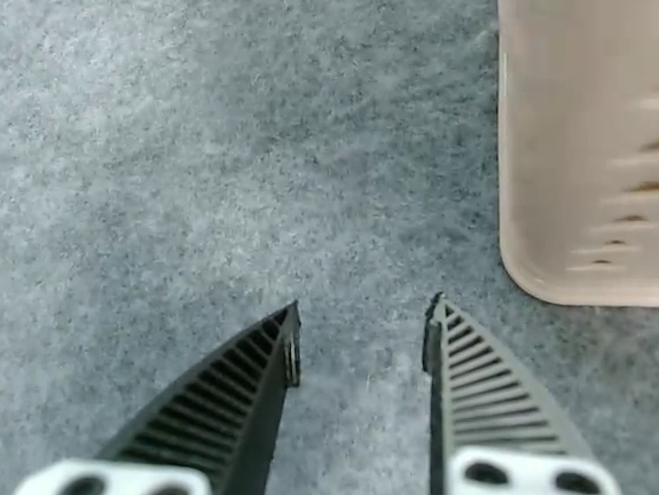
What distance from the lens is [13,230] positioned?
0.709ft

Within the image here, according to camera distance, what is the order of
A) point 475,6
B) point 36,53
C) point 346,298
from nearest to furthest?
1. point 346,298
2. point 475,6
3. point 36,53

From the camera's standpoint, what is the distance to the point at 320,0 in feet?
0.692

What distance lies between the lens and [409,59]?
0.191 meters

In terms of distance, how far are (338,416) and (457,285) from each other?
0.177 ft

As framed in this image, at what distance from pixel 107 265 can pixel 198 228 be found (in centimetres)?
3.9

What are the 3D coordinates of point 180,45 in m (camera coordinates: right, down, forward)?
(-0.065, -0.088, 0.224)

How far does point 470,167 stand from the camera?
0.565 feet

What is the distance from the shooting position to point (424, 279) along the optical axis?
0.539 ft

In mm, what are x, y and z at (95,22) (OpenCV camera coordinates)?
(-111, -107, 244)

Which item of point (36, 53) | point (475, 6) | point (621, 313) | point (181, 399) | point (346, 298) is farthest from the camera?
point (36, 53)

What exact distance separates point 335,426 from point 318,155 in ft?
0.306

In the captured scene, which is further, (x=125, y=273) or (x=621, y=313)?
(x=125, y=273)

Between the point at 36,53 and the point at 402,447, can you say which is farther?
the point at 36,53

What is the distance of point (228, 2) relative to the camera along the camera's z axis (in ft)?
0.737

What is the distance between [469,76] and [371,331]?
0.096m

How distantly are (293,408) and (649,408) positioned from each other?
9.8cm

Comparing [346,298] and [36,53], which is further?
[36,53]

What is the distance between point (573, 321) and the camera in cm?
14.9

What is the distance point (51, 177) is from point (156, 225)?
0.061 metres

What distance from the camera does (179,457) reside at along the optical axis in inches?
3.20

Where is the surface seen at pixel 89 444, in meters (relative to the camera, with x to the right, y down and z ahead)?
(-0.081, 0.067, 0.177)

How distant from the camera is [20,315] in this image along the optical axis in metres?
0.201
